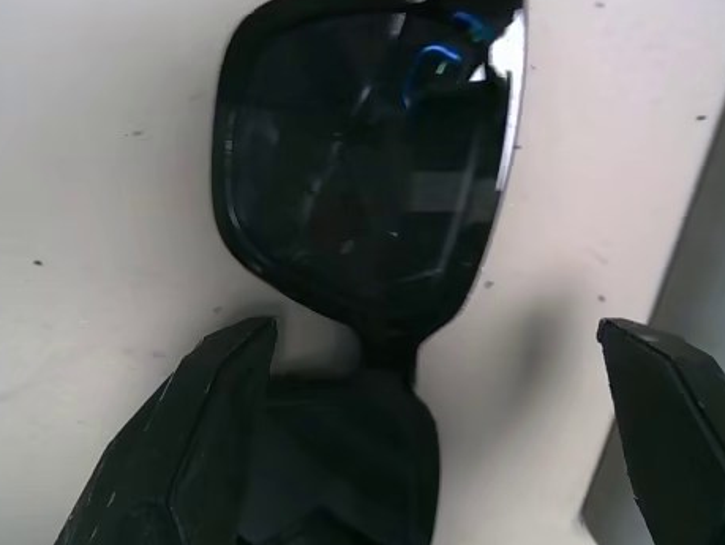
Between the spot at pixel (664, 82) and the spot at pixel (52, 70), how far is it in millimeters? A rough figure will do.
119
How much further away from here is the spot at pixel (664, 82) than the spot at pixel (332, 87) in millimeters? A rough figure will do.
23
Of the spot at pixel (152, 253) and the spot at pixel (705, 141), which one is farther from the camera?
spot at pixel (705, 141)
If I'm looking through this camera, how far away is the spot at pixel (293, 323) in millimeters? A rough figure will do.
132
